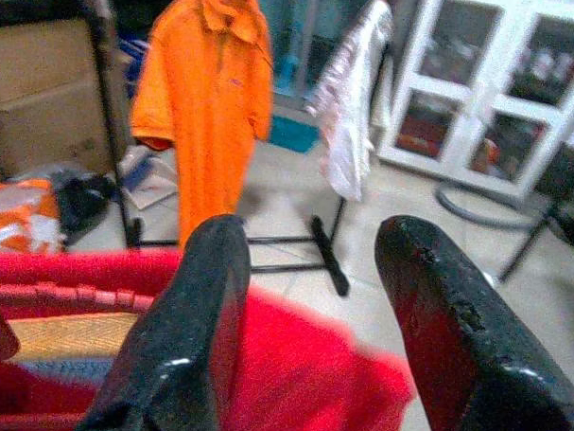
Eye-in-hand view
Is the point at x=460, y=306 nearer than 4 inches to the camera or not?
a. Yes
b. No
a
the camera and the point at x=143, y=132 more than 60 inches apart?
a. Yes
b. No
b
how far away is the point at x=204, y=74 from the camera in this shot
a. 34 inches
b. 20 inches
a
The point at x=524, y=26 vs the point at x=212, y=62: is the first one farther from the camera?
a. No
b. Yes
b
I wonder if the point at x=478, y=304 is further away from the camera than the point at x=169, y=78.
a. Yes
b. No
b
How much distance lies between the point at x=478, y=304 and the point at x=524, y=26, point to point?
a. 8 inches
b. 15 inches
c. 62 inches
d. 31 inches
c
